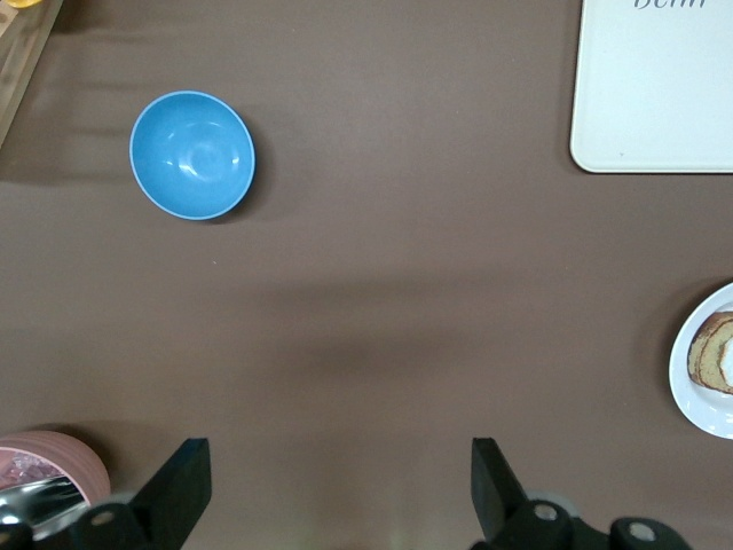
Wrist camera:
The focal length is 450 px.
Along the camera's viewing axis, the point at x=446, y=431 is 0.601 m out.
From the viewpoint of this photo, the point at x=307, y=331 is 0.572 m away.
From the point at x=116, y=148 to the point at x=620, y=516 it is 0.833 m.
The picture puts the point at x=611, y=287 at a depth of 0.561 m.
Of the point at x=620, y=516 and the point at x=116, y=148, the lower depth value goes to the point at x=116, y=148.
